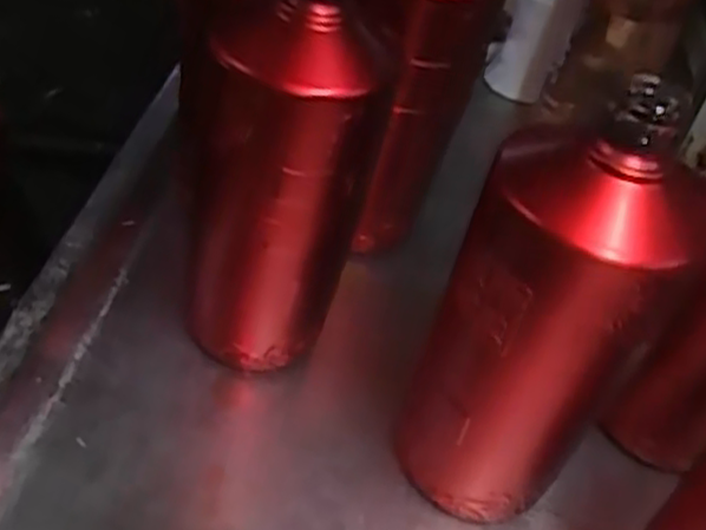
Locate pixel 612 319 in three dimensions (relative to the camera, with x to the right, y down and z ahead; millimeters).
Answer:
(91, 19, 305)

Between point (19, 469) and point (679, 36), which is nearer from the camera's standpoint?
point (19, 469)

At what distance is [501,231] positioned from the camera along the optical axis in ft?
1.016

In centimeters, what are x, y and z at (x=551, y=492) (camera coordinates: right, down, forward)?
(10.0, 11.5, 43.3)

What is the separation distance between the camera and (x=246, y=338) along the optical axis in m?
0.429

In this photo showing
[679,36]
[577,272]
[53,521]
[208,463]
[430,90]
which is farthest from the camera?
[679,36]

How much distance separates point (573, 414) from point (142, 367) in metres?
0.223

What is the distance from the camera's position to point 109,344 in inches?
17.50

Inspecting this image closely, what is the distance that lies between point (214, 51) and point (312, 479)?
0.208 meters

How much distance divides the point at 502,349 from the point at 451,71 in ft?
0.601

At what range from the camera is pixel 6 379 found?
1.340 ft

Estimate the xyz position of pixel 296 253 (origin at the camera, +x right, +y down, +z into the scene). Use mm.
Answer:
(-26, -5, 381)

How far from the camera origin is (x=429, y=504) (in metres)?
0.412

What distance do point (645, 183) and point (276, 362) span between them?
8.58 inches

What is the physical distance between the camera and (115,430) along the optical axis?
409 mm

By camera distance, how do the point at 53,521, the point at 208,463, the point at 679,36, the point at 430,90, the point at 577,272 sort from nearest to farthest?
the point at 577,272
the point at 53,521
the point at 208,463
the point at 430,90
the point at 679,36

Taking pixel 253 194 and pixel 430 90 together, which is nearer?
pixel 253 194

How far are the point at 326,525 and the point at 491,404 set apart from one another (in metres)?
0.102

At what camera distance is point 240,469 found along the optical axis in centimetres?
41.0

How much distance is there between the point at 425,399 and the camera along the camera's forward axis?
396mm

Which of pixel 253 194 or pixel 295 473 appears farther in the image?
pixel 295 473

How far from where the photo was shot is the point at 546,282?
300 mm

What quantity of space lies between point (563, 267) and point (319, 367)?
0.207m
